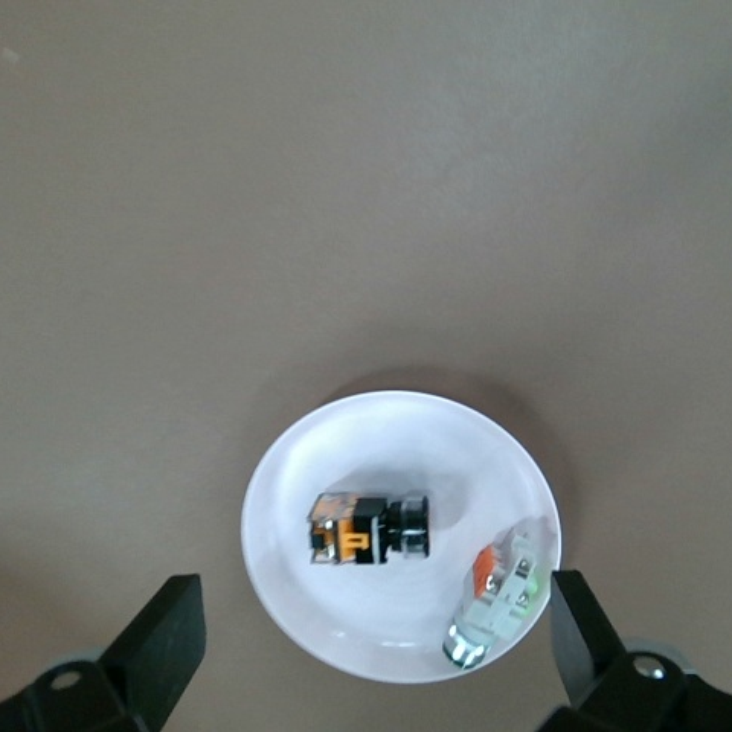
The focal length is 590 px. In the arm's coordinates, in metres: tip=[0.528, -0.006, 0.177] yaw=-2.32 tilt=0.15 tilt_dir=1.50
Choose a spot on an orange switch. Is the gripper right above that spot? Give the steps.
Orange switch: pixel (368, 528)
Spot straight below the gripper: (429, 408)
Gap right in the picture ≈ -0.032 m
Gap up in the picture ≈ -0.061 m
Picture right, in the arm's axes = (cos(yaw), sin(yaw)) = (cos(-2.32), sin(-2.32)) = (-0.681, -0.732)
Picture up, in the arm's axes = (-sin(yaw), cos(yaw)) = (0.732, -0.681)
Move = gap right * picture right + gap up * picture up = -0.032 * (-0.681, -0.732) + (-0.061) * (0.732, -0.681) = (-0.023, 0.065) m
Goal = tip + move = (0.528, -0.006) + (-0.023, 0.065) = (0.505, 0.059) m
Distance to move = sqrt((-0.023)^2 + 0.065^2) = 0.069 m
Lined up (within 0.02 m)? 0.069 >= 0.02, so no
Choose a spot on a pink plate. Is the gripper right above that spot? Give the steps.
Pink plate: pixel (282, 475)
Spot straight below the gripper: (429, 408)
Gap right in the picture ≈ -0.088 m
Gap up in the picture ≈ -0.042 m
Picture right, in the arm's axes = (cos(yaw), sin(yaw)) = (cos(-2.32), sin(-2.32)) = (-0.681, -0.732)
Picture up, in the arm's axes = (-sin(yaw), cos(yaw)) = (0.732, -0.681)
Move = gap right * picture right + gap up * picture up = -0.088 * (-0.681, -0.732) + (-0.042) * (0.732, -0.681) = (0.029, 0.093) m
Goal = tip + move = (0.528, -0.006) + (0.029, 0.093) = (0.557, 0.087) m
Distance to move = sqrt(0.029^2 + 0.093^2) = 0.097 m
Lined up (within 0.02 m)? 0.097 >= 0.02, so no
